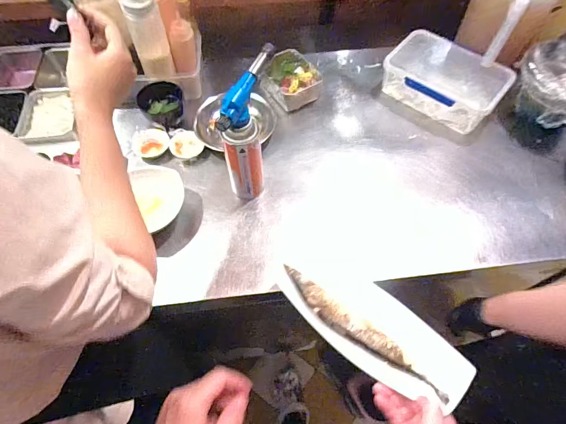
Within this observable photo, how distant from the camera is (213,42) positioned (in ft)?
2.766

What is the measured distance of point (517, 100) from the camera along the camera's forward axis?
0.761 meters

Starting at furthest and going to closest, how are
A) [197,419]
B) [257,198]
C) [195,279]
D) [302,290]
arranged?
[257,198], [195,279], [302,290], [197,419]

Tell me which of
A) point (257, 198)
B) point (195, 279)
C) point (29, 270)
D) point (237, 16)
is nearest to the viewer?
point (29, 270)

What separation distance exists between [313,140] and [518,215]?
1.412 ft

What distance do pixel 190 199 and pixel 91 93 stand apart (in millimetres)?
312

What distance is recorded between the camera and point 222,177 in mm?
742

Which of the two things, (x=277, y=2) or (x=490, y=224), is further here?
(x=277, y=2)

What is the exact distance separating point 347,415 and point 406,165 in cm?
88.1

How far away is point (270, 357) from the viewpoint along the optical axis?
1.199 metres

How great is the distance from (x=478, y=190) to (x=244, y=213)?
464mm

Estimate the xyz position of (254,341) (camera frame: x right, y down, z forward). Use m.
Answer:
(-0.103, 0.462, 1.229)

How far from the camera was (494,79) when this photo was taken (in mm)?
732

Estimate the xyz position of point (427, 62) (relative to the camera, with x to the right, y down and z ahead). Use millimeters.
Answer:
(326, -335, 812)

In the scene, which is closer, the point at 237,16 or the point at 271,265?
the point at 271,265

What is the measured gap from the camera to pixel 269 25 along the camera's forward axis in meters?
0.874

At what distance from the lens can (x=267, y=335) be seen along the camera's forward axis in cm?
123.2

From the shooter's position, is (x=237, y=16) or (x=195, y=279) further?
(x=237, y=16)

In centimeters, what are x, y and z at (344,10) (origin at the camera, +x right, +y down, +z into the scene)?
(14.8, -48.3, 87.8)

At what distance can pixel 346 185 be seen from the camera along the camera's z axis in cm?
72.8

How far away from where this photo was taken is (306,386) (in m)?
1.181

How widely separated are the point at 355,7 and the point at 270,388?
114.6 centimetres

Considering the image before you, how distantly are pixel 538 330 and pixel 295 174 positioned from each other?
1.585ft
